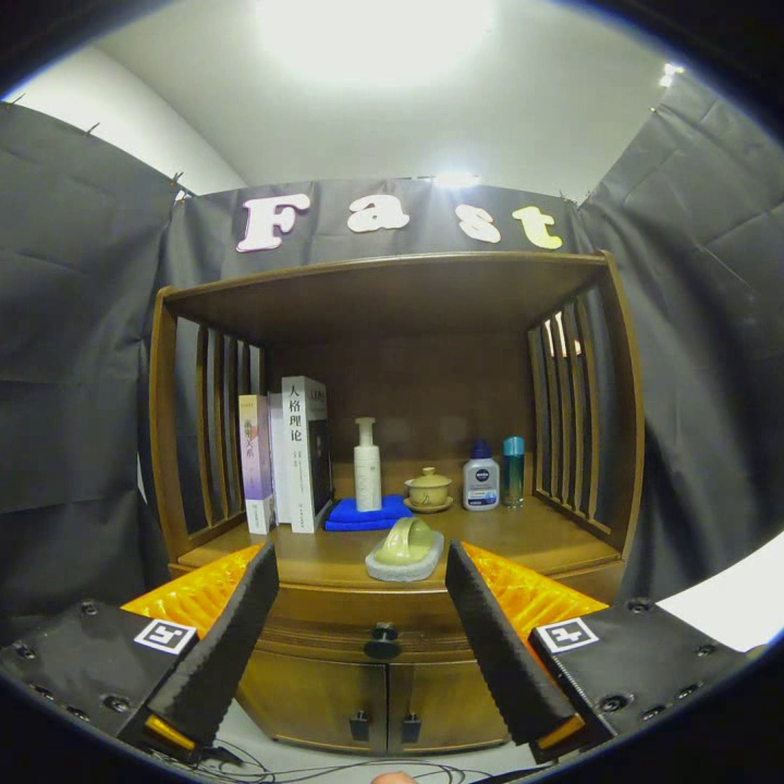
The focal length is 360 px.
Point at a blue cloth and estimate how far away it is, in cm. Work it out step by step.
Pixel: (347, 521)
Endpoints: (329, 517), (409, 510)
Size in the image = √((409 - 329)² + (517 - 510)²) = 80 px
True size ≈ 12.5 cm
Distance from the camera = focal length × true size / size in the image = 360 × 12.5 / 80 = 56.2 cm
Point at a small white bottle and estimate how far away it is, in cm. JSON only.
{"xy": [367, 453], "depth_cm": 58.5}
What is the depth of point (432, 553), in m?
0.353
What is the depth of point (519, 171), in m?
1.684
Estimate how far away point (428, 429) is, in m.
0.679
